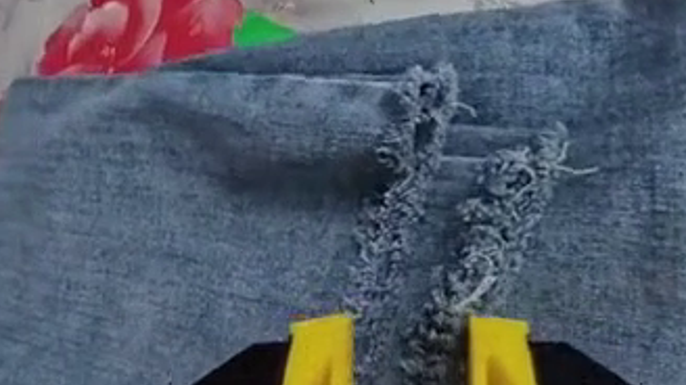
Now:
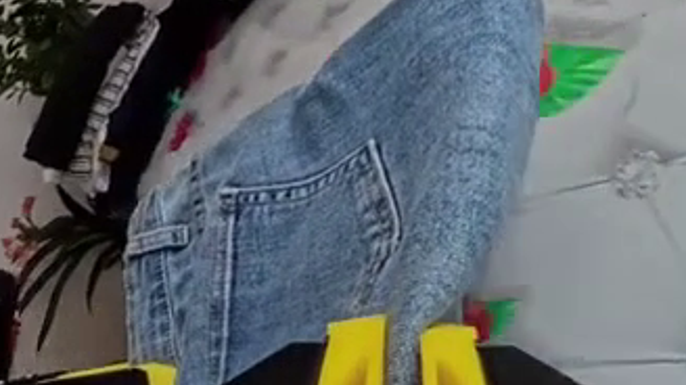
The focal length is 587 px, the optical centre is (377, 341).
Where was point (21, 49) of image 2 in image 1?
out of view
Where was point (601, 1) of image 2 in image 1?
out of view
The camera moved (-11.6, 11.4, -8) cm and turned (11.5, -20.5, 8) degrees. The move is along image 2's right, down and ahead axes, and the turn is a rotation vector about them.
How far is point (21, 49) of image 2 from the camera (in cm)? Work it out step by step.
In image 1: out of view, so can't triangulate
Depth ~ 122.4 cm
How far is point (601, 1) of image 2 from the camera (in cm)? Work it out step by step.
In image 1: out of view, so can't triangulate
Depth ~ 39.2 cm
